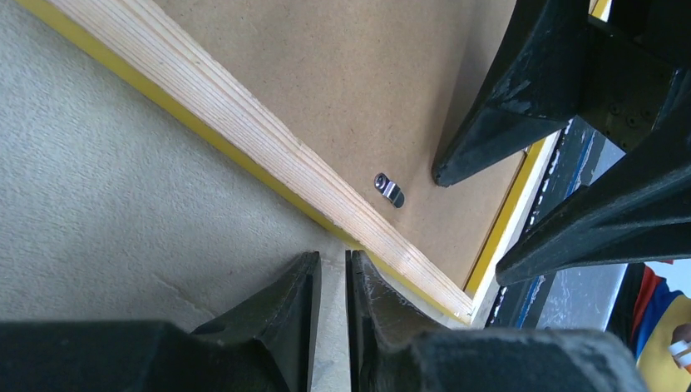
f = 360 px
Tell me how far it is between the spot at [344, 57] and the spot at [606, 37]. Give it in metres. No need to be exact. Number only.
0.10
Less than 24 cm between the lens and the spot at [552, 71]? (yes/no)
yes
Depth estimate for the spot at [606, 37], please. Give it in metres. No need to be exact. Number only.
0.14
